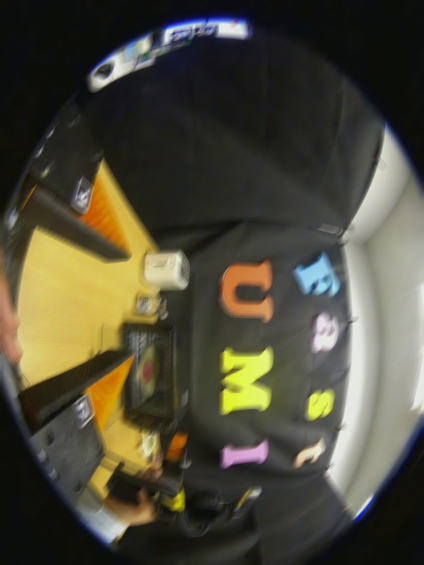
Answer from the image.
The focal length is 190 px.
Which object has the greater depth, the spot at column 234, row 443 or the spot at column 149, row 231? That would be the spot at column 149, row 231.
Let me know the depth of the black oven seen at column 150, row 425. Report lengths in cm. Depth: 40.3 centimetres.
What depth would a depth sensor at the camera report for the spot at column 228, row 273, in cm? Estimated at 97.7 centimetres.
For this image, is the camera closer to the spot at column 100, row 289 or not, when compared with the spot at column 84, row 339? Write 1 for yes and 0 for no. 0
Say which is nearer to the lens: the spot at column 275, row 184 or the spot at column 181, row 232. The spot at column 275, row 184 is nearer.
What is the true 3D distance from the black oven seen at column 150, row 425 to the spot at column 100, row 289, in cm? That's roughly 41.8 centimetres.
